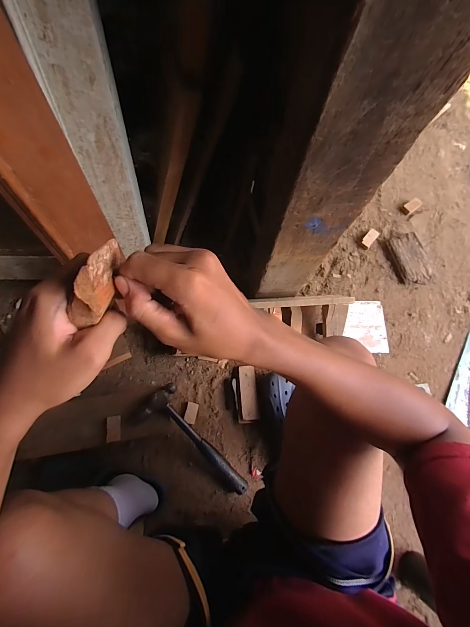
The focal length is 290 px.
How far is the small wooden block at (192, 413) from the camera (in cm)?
73.7
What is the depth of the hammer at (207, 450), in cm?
68.4
